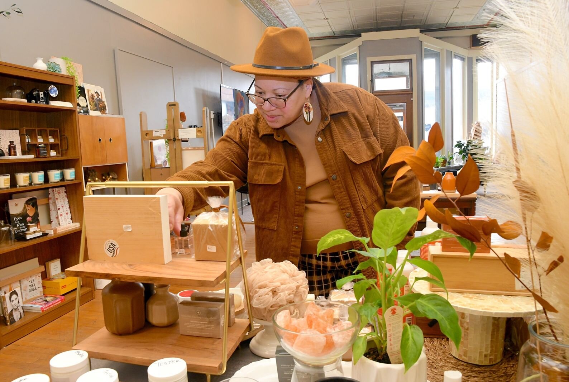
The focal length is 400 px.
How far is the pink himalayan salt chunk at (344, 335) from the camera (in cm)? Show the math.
Edges: (341, 321), (341, 346)
True span: about 3.9 cm
Span in pixels = 346 - 321 = 25 px
Distance = focal length * true span / span in pixels = 400 * 3.9 / 25 = 62.4 cm
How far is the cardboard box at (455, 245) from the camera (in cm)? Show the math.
Edges: (441, 240), (490, 239)
True span: about 14.1 cm
Span in pixels = sqrt((490 - 441)^2 + (240 - 239)^2) = 49 px
Distance = focal length * true span / span in pixels = 400 * 14.1 / 49 = 115.1 cm
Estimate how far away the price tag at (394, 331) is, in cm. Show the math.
Edges: (393, 305), (393, 364)
True span: about 9.4 cm
Span in pixels = 364 - 305 = 59 px
Distance = focal length * true span / span in pixels = 400 * 9.4 / 59 = 63.7 cm
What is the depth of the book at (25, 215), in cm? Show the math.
Edges: (17, 198), (23, 237)
True span: about 33.6 cm
Span in pixels = sqrt((23 - 17)^2 + (237 - 198)^2) = 39 px
Distance = focal length * true span / span in pixels = 400 * 33.6 / 39 = 344.6 cm
